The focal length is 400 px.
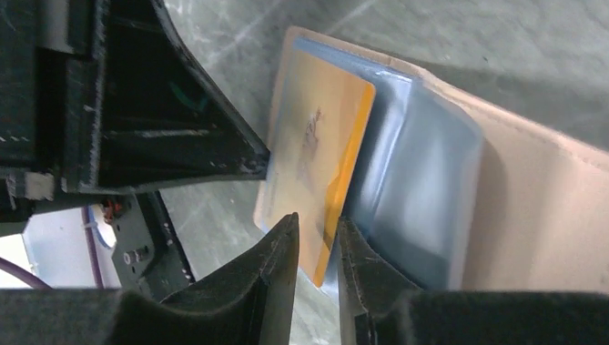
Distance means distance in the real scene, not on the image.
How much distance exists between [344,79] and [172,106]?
0.065 metres

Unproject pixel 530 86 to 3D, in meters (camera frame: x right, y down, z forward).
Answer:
(0.067, -0.025, 0.112)

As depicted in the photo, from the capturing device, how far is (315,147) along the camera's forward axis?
16.6 cm

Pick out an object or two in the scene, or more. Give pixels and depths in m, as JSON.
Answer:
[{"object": "blue sleeve", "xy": [421, 186], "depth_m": 0.129}, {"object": "orange card", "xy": [320, 140], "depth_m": 0.163}]

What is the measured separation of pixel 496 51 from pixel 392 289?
0.083 m

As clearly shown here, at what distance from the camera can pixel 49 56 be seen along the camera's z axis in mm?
122

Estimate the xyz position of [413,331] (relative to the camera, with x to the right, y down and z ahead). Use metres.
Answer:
(0.009, 0.013, 0.030)

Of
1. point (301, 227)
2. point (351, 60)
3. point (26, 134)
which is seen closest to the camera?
point (26, 134)

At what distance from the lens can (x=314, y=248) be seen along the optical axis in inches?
6.56

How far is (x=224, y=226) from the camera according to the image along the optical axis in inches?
9.75

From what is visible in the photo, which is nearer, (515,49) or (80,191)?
(515,49)

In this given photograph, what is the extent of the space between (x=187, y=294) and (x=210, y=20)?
0.190m

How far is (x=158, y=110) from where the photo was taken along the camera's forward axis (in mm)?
149

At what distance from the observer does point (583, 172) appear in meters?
0.105

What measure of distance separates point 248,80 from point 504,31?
13.1 cm

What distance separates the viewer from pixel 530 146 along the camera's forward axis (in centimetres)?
11.4

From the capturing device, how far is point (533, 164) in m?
0.114

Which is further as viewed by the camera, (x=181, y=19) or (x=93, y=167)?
(x=181, y=19)
